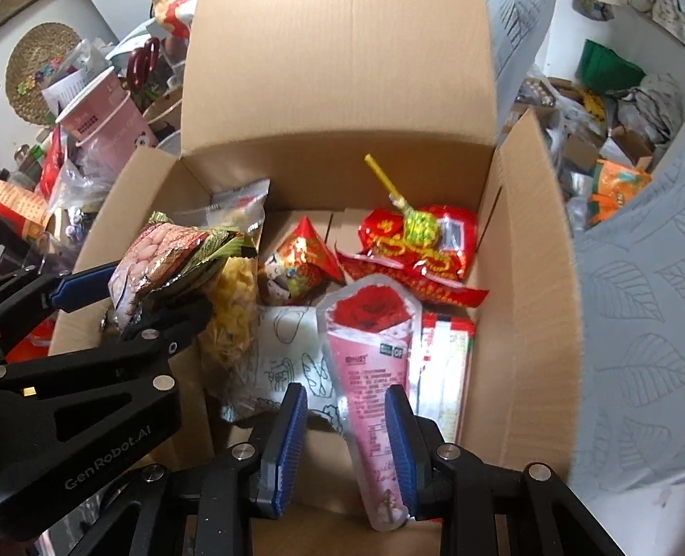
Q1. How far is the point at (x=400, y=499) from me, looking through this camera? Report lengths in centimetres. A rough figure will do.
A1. 15

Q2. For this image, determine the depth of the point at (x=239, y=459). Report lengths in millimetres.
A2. 70

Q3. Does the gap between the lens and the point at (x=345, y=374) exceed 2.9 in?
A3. yes

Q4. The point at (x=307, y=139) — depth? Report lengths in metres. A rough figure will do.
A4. 0.19

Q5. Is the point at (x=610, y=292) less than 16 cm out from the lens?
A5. no

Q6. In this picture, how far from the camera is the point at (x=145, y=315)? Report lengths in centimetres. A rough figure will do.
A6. 11

